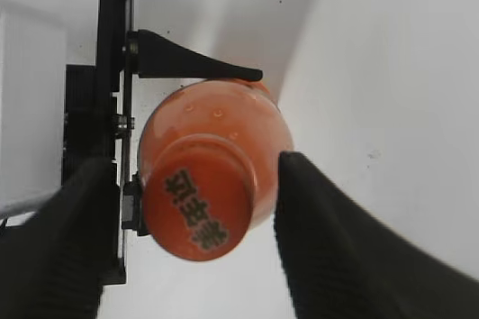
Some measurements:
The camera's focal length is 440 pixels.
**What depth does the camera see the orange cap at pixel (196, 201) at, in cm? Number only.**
11.6

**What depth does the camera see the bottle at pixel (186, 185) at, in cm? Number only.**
11.6

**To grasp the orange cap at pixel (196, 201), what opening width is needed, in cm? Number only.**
2.9

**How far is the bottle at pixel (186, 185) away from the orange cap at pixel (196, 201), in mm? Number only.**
5

